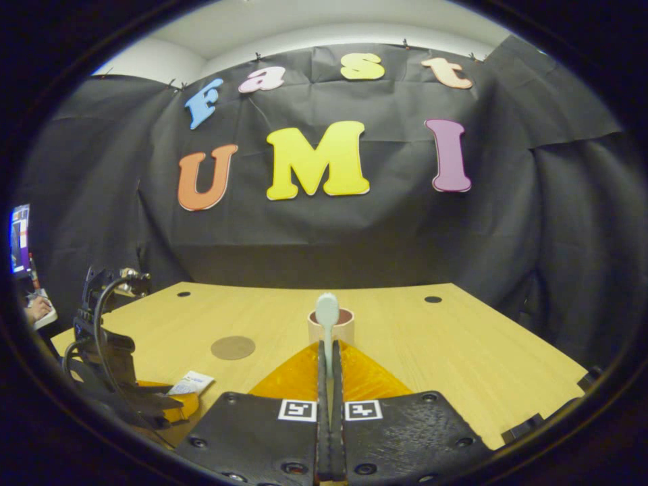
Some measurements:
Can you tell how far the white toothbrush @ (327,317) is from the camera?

I'd say 0.126 metres.

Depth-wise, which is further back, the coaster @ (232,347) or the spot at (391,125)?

It's the spot at (391,125).

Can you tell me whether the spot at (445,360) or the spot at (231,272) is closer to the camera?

The spot at (445,360) is closer to the camera.

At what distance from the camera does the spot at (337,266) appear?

Maybe 0.735 metres.

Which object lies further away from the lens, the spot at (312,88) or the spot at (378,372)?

That would be the spot at (312,88).

